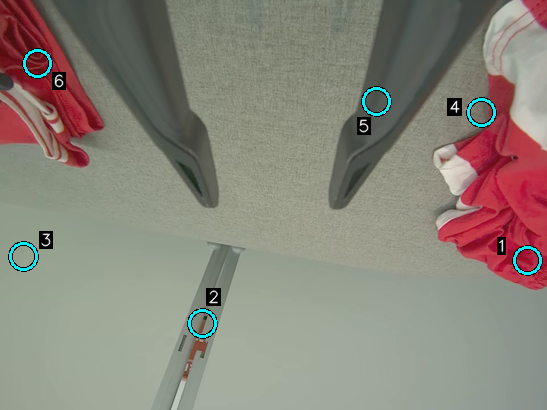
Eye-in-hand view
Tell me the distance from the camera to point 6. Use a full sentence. Point 6 has a depth from the camera of 20.5 centimeters.
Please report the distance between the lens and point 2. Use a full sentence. Point 2 lies at roughly 64.8 centimeters from the camera.
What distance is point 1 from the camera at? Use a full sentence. The picture puts point 1 at a depth of 23.6 centimeters.
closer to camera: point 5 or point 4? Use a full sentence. When point 5 and point 4 are compared by distance to the camera, the closer is point 5.
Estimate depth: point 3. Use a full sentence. As far as I can tell, point 3 is 77.0 centimeters from the camera.
